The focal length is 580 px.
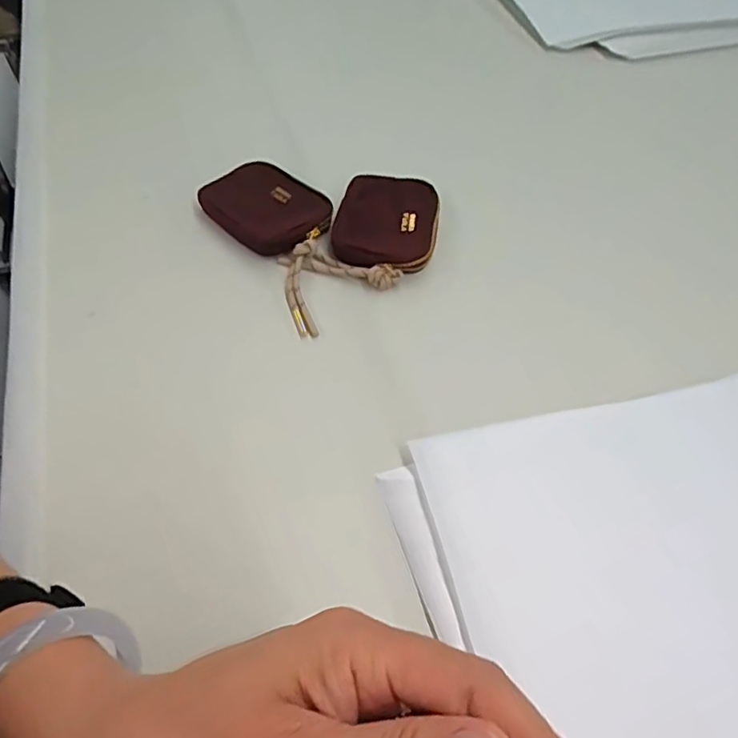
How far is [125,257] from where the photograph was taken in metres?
0.535

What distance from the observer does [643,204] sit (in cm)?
76.1

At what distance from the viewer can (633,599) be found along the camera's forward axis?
38.5 cm

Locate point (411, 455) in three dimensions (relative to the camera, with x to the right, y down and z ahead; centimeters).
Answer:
(2.8, 5.6, 37.9)

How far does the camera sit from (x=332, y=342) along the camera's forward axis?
1.661 ft

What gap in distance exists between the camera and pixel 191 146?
3.809ft

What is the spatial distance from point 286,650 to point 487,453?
0.243 meters

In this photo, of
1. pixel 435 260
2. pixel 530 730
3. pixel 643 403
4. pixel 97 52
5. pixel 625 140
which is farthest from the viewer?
pixel 97 52

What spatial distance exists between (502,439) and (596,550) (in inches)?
3.93

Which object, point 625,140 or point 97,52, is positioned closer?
point 625,140

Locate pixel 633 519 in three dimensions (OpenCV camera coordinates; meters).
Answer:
(0.181, 0.103, 0.397)

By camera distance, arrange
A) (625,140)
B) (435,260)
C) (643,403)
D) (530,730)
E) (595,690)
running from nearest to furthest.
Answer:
1. (530,730)
2. (595,690)
3. (643,403)
4. (435,260)
5. (625,140)

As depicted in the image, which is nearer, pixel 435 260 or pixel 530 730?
pixel 530 730

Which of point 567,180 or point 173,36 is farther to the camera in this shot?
point 173,36

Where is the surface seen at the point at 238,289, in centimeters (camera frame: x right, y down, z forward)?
(-11.8, -7.2, 52.4)

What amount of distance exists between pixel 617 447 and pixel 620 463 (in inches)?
0.44

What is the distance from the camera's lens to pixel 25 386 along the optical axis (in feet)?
1.683

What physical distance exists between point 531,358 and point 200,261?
32.9cm

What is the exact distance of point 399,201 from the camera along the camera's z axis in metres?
0.513

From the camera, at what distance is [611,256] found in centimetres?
76.8

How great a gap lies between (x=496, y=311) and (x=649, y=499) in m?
0.221

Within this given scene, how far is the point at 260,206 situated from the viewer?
1.662 feet

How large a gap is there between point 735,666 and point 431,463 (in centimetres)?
22.5
